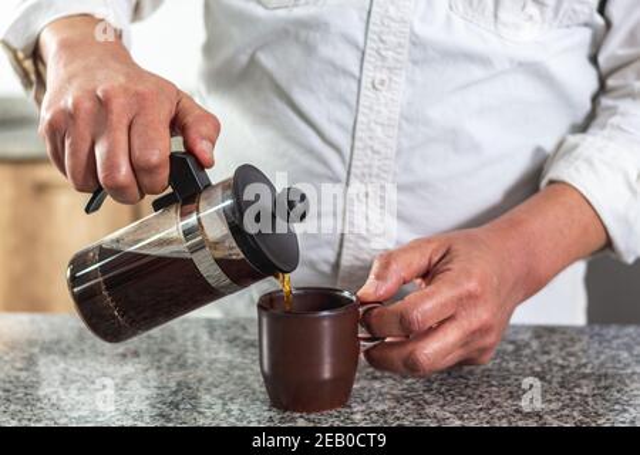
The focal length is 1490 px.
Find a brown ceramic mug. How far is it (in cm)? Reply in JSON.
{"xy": [310, 347], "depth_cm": 94.2}
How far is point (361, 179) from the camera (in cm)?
115.6
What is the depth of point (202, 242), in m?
0.929
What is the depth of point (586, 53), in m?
1.183
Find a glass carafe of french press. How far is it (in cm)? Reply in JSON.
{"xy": [187, 249], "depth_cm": 93.5}
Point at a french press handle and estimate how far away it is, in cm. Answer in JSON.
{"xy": [178, 184], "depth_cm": 95.0}
